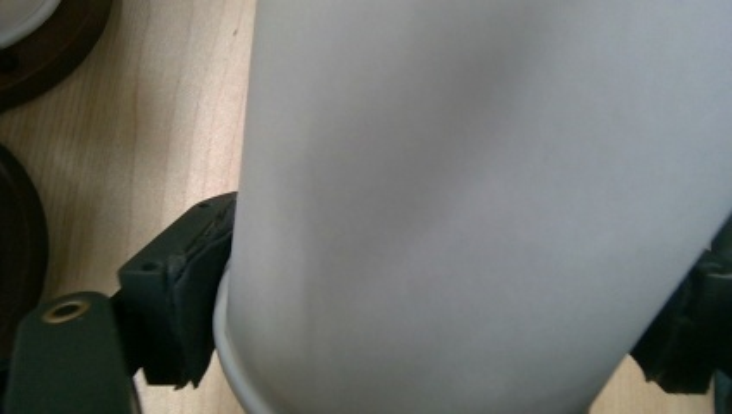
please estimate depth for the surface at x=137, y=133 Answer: 5.4 inches.
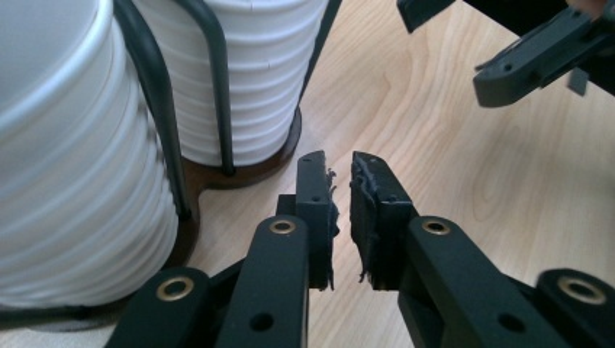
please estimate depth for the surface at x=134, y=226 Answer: 4.6 inches.
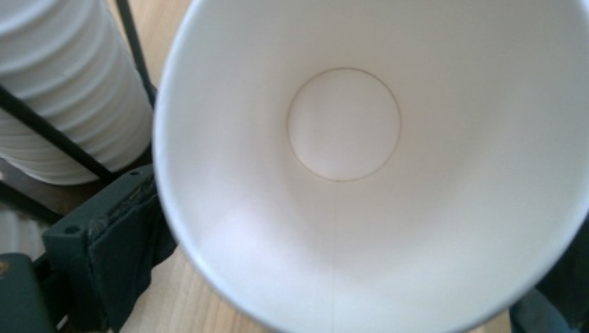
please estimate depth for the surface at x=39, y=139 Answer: 5.4 inches.
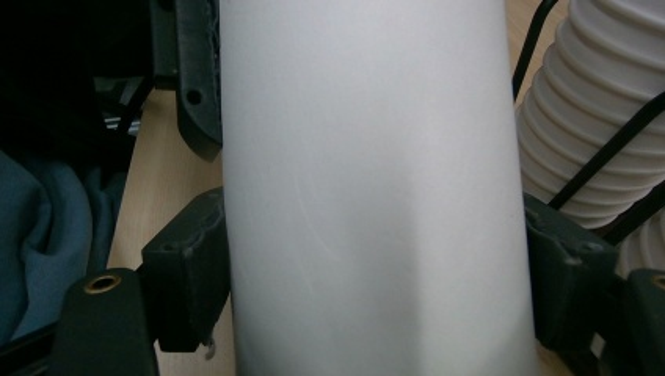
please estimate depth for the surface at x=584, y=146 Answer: 6.9 inches.
